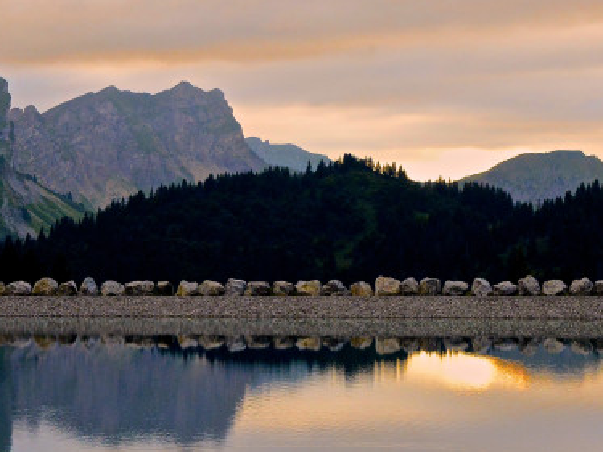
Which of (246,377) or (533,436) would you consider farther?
(246,377)

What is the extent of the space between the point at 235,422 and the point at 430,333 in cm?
3729

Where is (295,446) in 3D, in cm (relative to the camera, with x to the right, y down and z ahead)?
(-14, 493, 2705)

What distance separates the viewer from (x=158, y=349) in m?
56.4

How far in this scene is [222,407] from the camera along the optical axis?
112 feet

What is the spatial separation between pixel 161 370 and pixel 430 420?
16.9m

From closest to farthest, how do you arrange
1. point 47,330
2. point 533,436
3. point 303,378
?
point 533,436 < point 303,378 < point 47,330

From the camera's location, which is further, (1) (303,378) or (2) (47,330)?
(2) (47,330)

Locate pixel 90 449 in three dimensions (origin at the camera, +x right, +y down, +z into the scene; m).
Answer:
(-4.62, 4.91, 26.66)

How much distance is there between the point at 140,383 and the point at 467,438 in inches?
628

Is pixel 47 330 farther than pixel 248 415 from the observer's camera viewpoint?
Yes

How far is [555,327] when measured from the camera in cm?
7359

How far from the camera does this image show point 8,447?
27.2 metres

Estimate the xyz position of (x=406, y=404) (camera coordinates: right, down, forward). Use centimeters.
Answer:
(298, 510, 3451)

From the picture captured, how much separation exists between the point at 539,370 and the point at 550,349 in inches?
417

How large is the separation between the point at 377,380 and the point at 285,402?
7.11 metres

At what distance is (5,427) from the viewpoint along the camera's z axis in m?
30.5

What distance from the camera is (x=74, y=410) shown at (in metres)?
33.5

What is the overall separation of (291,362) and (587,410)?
720 inches

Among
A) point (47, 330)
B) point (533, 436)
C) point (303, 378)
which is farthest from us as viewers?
point (47, 330)

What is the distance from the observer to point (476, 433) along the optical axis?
28.8m

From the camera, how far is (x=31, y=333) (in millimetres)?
68403

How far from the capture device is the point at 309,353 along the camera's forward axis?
177 feet
